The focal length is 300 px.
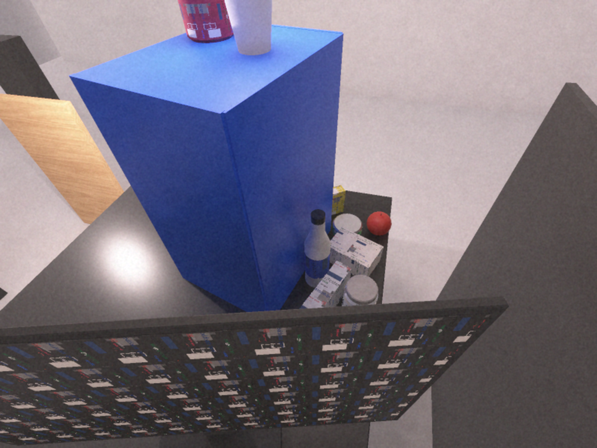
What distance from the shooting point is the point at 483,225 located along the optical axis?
0.950 m

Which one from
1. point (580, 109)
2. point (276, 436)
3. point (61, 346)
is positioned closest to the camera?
point (61, 346)

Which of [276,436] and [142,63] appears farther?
[276,436]

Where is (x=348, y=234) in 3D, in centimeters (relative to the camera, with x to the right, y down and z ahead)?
(13.4, 2.9, 78.7)

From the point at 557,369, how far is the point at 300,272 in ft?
1.720

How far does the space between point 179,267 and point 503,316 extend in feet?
2.656

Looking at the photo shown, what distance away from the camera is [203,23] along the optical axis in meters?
0.477

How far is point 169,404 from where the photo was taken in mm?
339

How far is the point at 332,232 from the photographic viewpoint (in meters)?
0.877

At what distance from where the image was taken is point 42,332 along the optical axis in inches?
7.98

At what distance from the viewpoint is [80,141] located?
1.334 meters

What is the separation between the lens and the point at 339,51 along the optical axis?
0.525 m

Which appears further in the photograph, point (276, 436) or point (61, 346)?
point (276, 436)

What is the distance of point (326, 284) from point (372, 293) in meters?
0.099

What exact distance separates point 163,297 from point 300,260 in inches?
14.03

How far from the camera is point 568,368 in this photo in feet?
1.620

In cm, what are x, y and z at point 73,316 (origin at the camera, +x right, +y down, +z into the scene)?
(-54.4, 22.5, 71.6)

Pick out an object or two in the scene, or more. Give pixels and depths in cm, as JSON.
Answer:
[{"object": "bottle", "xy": [316, 249], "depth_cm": 64.5}, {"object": "box", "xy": [355, 252], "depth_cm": 74.6}, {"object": "can", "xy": [347, 223], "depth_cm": 85.2}]
